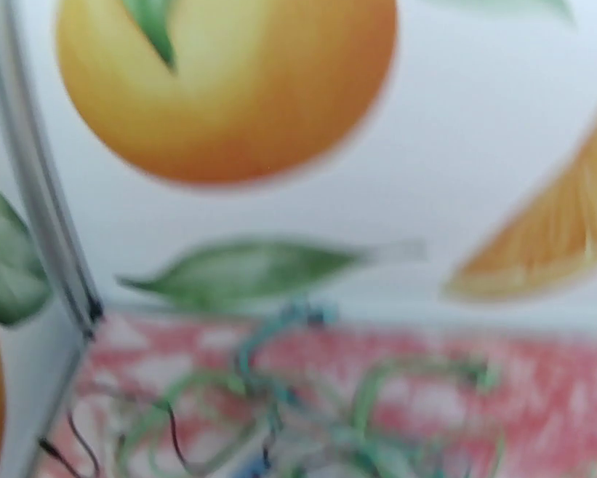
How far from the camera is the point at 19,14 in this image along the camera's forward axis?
0.331 meters

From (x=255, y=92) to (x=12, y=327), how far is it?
0.308m

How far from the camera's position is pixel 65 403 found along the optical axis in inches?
15.49

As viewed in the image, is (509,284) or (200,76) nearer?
(200,76)

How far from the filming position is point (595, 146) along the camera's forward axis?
1.182ft

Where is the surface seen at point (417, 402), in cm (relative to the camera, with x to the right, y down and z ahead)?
(10.2, 13.7, 39.3)

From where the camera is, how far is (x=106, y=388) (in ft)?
1.340

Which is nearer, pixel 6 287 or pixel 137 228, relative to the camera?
pixel 6 287

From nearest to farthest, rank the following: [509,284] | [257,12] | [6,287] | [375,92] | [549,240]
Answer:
[257,12]
[375,92]
[6,287]
[549,240]
[509,284]

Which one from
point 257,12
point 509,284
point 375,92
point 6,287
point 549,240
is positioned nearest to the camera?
point 257,12

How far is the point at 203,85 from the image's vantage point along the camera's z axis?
0.374 m

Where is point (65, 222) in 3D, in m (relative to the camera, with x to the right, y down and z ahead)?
(-0.234, -0.021, 0.456)

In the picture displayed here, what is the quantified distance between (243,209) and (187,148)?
7.7 centimetres

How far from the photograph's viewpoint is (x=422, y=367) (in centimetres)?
42.2

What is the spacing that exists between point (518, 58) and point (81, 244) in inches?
17.71

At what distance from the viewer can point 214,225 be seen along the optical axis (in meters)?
0.458

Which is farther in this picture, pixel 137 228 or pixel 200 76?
pixel 137 228

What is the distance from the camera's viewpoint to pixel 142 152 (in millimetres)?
414

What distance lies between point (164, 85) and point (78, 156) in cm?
11.6

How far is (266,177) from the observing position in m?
0.420

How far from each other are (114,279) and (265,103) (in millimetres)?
265

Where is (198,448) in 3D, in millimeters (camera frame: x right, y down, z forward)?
(-81, 165, 362)

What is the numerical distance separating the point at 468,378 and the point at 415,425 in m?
0.073
